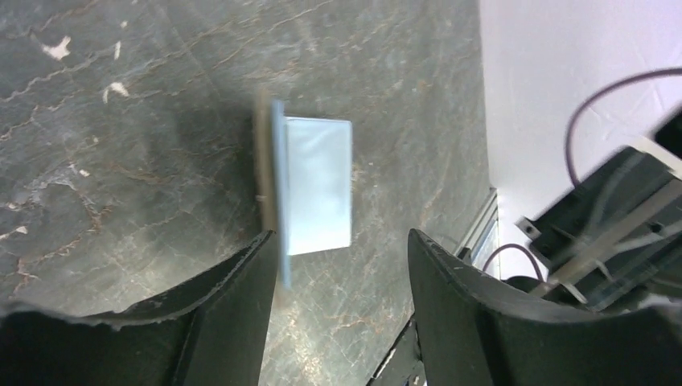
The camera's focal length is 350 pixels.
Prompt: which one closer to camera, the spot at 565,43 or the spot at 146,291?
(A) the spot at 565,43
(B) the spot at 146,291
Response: B

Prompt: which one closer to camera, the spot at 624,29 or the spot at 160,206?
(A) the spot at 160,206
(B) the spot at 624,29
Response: A

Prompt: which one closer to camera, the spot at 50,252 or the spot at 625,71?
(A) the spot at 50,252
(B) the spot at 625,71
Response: A

